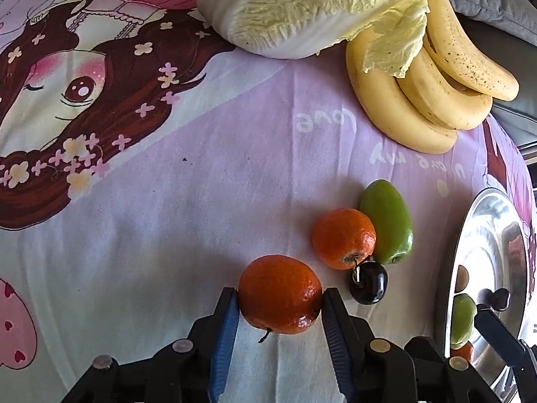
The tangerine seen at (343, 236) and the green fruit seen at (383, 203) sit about 4.3 centimeters from each other.
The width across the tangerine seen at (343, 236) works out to 3.7 centimeters.
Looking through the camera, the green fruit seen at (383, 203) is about 16.6 centimeters away.
